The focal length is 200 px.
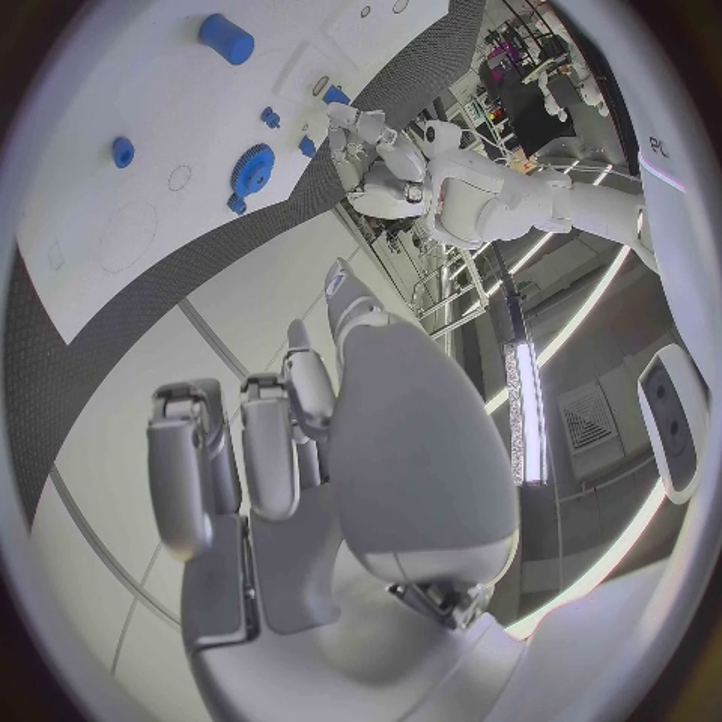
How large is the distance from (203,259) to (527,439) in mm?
881

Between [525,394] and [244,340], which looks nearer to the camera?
[525,394]

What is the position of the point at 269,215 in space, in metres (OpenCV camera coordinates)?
(-0.184, -0.254, 0.382)

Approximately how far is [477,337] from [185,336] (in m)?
3.393

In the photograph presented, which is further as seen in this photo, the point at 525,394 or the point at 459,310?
the point at 459,310

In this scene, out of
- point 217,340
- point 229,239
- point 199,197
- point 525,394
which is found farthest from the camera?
point 217,340

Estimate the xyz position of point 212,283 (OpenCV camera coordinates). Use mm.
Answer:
(-550, -241, 661)

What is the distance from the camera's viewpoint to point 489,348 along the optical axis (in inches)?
103.71

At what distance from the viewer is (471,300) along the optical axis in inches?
108.93

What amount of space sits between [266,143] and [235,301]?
0.653 metres

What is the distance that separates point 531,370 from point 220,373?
1.077 m

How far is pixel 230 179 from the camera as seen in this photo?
0.617 feet

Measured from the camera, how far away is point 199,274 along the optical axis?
1.005 feet

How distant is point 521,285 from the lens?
9.316 feet

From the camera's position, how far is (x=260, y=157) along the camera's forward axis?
0.612 ft

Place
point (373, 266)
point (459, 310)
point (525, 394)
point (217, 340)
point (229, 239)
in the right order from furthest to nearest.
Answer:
point (459, 310) → point (373, 266) → point (217, 340) → point (525, 394) → point (229, 239)

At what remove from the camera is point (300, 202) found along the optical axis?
45.3 centimetres

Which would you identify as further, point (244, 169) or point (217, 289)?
point (217, 289)

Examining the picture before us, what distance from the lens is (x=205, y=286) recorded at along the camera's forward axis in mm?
638

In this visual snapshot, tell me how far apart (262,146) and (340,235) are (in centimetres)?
110.2

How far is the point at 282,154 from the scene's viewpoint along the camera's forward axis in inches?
9.10

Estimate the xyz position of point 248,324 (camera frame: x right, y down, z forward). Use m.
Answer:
(-0.429, -0.119, 0.762)

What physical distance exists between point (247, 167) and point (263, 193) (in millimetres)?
114
